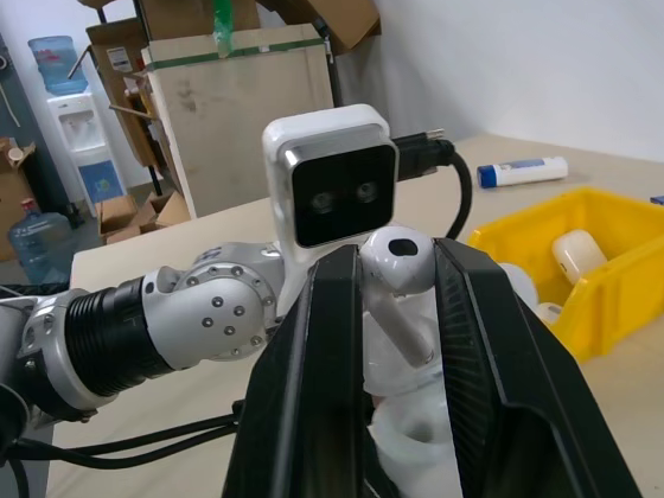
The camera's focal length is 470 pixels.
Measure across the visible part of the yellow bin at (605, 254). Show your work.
Actual size: about 14.5 cm
Opposite edges: (568, 193), (647, 323)
Apparent size = sqrt((647 - 568)^2 + (323 - 193)^2) = 152 px
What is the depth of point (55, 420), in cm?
25.6
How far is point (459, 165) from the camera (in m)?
0.231
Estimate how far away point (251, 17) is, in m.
1.155
